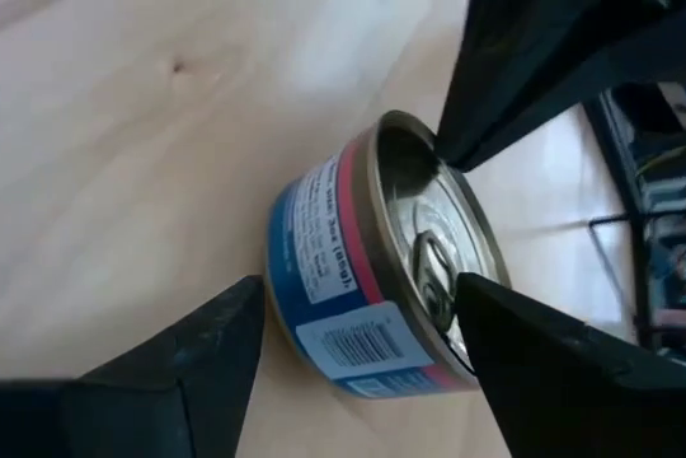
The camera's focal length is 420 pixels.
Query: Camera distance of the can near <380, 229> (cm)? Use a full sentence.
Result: By my estimate, the can near <380, 229> is 9.8 centimetres from the camera.
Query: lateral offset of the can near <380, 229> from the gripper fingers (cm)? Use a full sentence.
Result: Centering the tool tip on the can near <380, 229> calls for a sideways translation of 0.4 centimetres to the right.
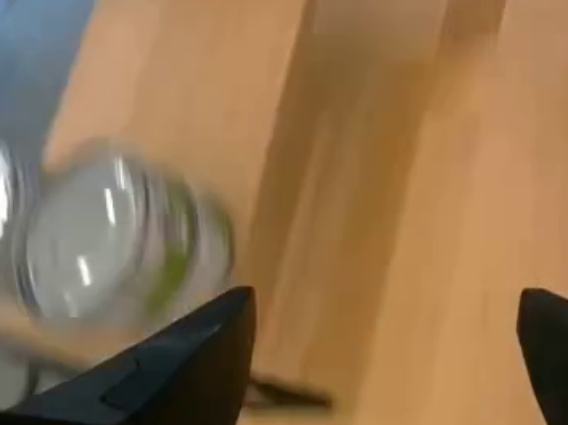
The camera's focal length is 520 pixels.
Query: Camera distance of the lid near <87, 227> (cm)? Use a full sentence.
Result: By my estimate, the lid near <87, 227> is 26.7 centimetres from the camera.
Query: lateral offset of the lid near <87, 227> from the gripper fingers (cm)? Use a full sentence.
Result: Centering the tool tip on the lid near <87, 227> calls for a sideways translation of 13.5 centimetres to the left.
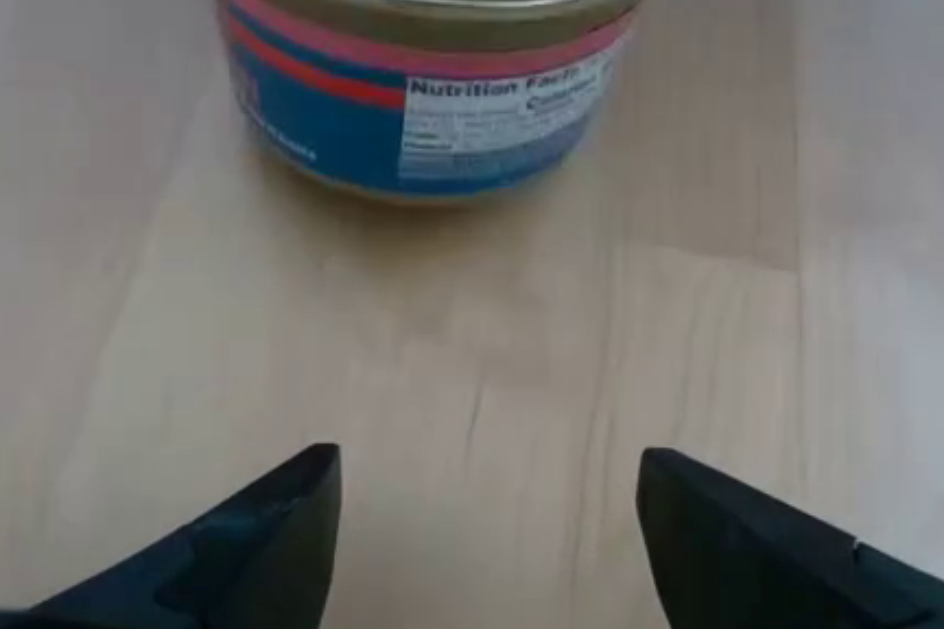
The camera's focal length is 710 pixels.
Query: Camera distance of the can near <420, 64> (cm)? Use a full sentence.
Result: By my estimate, the can near <420, 64> is 11.2 centimetres from the camera.
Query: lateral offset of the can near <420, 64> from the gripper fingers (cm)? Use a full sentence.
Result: Centering the tool tip on the can near <420, 64> calls for a sideways translation of 0.9 centimetres to the left.
